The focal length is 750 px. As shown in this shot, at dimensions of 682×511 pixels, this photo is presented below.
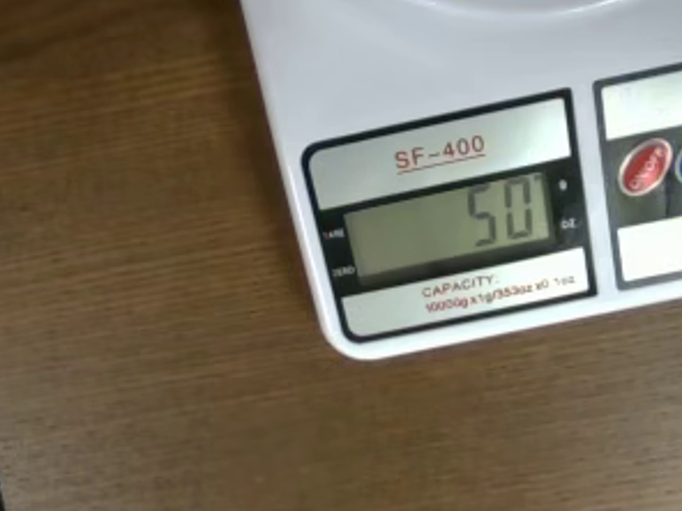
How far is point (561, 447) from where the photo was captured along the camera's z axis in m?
0.22

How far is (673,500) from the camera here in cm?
22.5

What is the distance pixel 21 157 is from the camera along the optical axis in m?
0.21

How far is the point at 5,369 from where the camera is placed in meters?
0.23

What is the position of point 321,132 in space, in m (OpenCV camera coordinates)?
(-0.005, -0.031, 0.185)

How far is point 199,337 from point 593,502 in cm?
12.9

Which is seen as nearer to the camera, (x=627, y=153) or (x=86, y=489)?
(x=627, y=153)

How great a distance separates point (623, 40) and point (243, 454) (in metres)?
0.16

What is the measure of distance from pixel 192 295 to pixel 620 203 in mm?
121

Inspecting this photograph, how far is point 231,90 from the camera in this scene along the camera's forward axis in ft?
0.68

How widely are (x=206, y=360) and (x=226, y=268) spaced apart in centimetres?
2.9

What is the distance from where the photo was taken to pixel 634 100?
0.18 metres

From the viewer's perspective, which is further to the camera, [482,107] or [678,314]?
[678,314]

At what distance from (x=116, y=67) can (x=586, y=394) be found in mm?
164

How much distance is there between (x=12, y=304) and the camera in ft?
0.73

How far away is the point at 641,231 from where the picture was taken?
0.19 meters

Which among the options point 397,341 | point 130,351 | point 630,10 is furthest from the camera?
point 130,351

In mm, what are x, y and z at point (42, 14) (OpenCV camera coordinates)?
(-82, -66, 205)

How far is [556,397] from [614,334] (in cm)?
2.5

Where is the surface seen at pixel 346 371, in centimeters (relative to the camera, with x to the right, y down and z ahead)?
(0.2, 3.4, 22.2)

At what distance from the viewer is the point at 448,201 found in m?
0.19

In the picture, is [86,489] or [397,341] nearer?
[397,341]

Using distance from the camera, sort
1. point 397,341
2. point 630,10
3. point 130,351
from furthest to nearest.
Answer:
1. point 130,351
2. point 397,341
3. point 630,10
